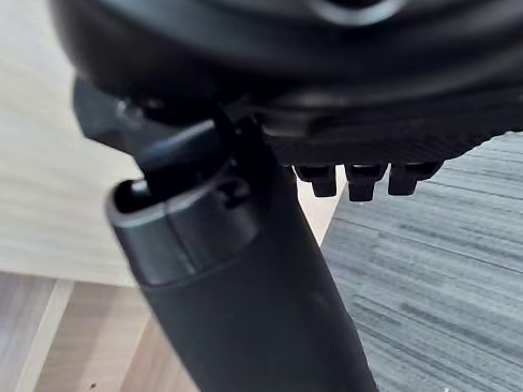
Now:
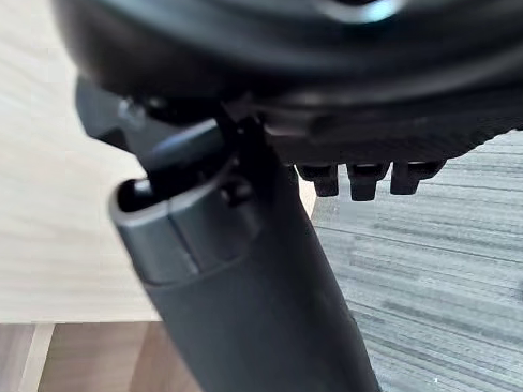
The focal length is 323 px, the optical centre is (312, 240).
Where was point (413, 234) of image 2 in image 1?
[441, 238]
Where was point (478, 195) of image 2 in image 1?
[516, 207]
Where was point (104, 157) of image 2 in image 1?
hidden
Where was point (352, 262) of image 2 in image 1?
[371, 260]
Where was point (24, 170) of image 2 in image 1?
[68, 118]
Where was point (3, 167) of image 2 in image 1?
[49, 111]
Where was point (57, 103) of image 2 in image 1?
hidden
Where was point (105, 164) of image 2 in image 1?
hidden
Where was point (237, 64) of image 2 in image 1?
on the gripper
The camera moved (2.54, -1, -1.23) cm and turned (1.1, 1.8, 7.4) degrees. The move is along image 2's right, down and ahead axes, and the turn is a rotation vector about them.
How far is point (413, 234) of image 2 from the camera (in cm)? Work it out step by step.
Same point in image 1: (441, 238)
Lens distortion: small
Without the rotation = (441, 238) rotated by (-1.1, -1.8, -7.4) degrees = (428, 228)
Parallax in x = 428 - 413 = 15 px
Pixels from centre = 428 - 312 = 116 px
Depth = (focal length * move right - pixels from centre * move ahead) / parallax = (323 * 2.54 - 116 * (-1.23)) / 15 = (820.42 - (-142.68)) / 15 = 963.1 / 15 = 64.2 cm
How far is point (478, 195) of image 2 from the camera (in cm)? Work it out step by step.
Same point in image 1: (516, 207)
Lens distortion: small
Without the rotation = (516, 207) rotated by (-1.1, -1.8, -7.4) degrees = (496, 189)
Parallax in x = 496 - 478 = 18 px
Pixels from centre = 496 - 312 = 184 px
Depth = (focal length * move right - pixels from centre * move ahead) / parallax = (323 * 2.54 - 184 * (-1.23)) / 18 = (820.42 - (-226.32)) / 18 = 1046.74 / 18 = 58.2 cm
